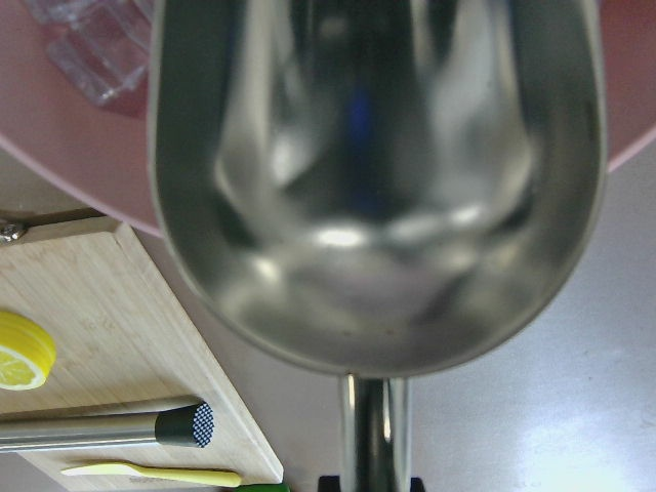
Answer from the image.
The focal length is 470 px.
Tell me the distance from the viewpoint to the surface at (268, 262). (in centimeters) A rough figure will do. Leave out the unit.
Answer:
12
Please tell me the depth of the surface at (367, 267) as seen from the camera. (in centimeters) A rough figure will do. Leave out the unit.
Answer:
12
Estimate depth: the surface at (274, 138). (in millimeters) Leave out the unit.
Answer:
115
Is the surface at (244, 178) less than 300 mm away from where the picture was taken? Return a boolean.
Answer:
True
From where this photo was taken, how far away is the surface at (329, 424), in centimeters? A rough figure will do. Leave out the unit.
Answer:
41
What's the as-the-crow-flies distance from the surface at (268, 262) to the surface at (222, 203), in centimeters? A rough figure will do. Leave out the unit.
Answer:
2
